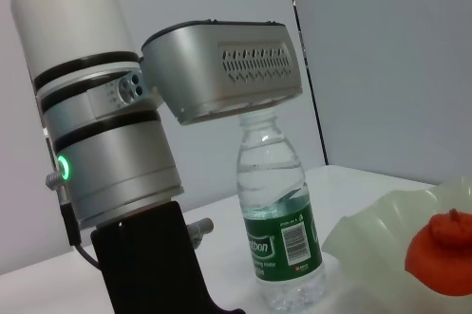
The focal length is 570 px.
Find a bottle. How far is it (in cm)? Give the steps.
Position in the image: (272, 186)
Edge pixels: (244, 218), (310, 204)
Apparent size = √((310 − 244)² + (218 − 204)²) = 67 px
Real size ≈ 5.7 cm
Distance from the camera = focal length × real size ÷ apparent size = 570 × 5.7 ÷ 67 = 48.5 cm
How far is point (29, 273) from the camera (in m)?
0.721
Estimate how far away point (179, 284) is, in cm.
28.5
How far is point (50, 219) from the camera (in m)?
0.795
